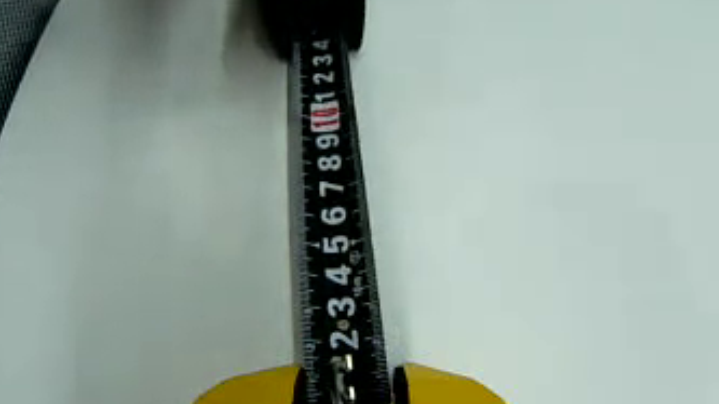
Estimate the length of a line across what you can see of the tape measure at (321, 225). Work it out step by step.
Physical size ~ 2.2 cm
Opposite edges: (292, 229), (367, 220)
Size in pixels = sqrt((367 - 292)**2 + (229 - 220)**2) = 76 px
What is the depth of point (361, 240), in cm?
12.9
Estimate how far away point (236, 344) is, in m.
0.134
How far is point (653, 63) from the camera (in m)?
0.183
